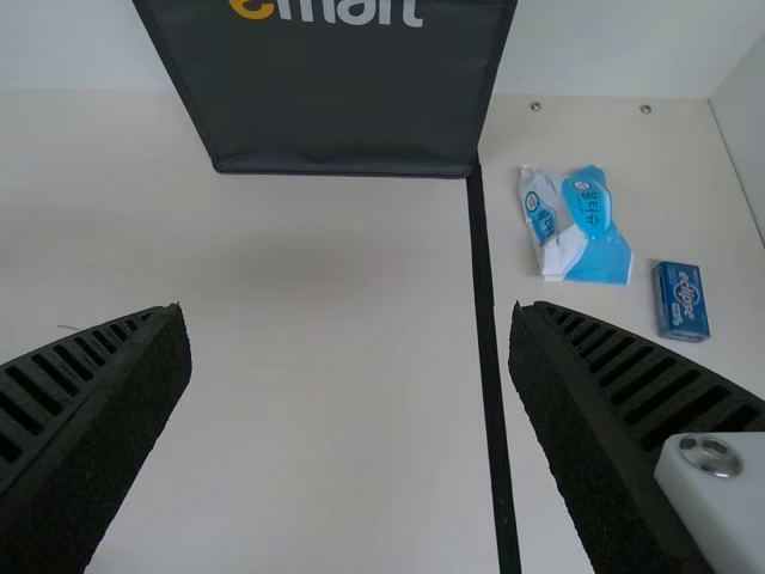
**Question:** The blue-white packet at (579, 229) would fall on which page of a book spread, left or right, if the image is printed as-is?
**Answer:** right

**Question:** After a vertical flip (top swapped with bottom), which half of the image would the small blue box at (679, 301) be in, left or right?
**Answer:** right

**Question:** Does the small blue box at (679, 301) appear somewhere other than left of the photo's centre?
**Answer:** yes

